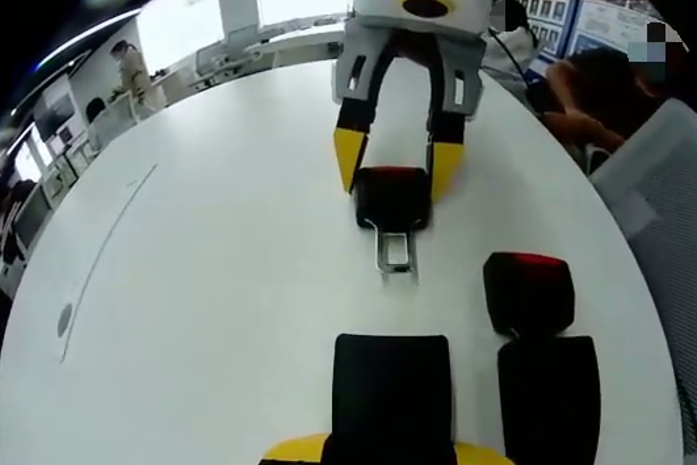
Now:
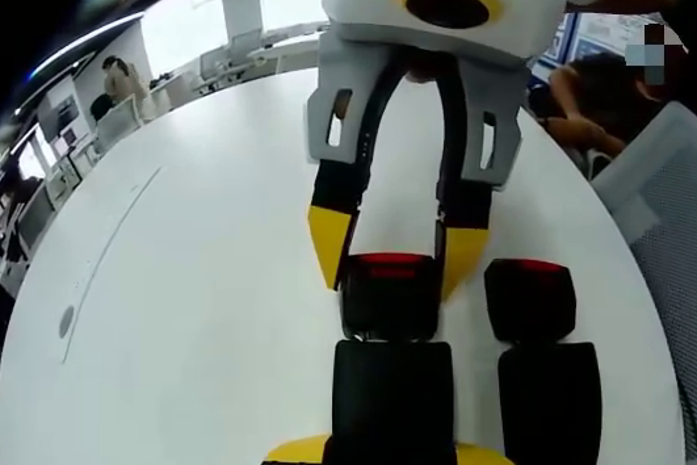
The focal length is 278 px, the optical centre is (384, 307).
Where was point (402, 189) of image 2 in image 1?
hidden
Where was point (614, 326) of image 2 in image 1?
[613, 321]
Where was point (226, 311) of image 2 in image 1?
[224, 305]
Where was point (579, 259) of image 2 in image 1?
[578, 253]
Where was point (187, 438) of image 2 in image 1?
[185, 432]
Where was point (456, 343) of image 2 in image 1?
[453, 337]
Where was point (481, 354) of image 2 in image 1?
[479, 349]
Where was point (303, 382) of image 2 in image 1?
[302, 375]
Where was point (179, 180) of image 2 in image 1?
[176, 174]
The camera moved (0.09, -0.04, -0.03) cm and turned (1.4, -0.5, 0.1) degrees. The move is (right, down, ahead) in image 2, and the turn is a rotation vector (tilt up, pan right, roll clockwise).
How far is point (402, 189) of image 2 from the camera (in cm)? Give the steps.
In image 1: hidden, so can't triangulate
Depth by eye ≈ 21.4 cm
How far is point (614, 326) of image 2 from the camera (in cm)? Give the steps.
In image 1: (613, 321)
Lens distortion: too large to triangulate
Depth by eye ≈ 15.9 cm
